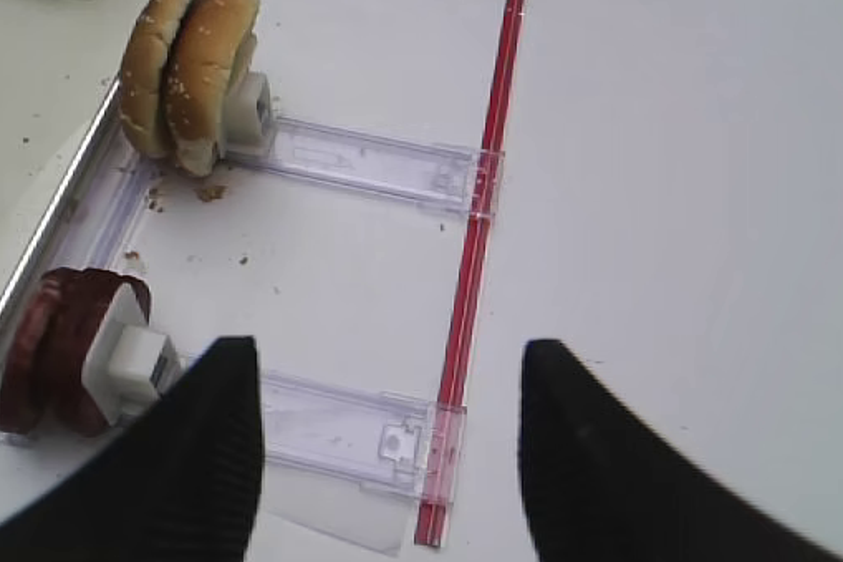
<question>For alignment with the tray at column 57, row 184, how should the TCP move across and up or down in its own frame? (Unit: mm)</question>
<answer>The sideways and vertical offset from the gripper's axis to the tray at column 57, row 184 is 156 mm to the left and 70 mm down.</answer>
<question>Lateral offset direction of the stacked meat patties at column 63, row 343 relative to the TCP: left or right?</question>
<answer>Left!</answer>
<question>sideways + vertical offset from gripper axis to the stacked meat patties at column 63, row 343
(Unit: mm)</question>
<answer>The gripper should go 114 mm to the left and 84 mm down.</answer>
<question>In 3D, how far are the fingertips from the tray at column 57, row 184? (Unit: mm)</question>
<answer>Close to 308 mm.</answer>
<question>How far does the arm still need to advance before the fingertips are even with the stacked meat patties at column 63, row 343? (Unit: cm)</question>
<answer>The stacked meat patties at column 63, row 343 is 14.5 cm ahead.</answer>
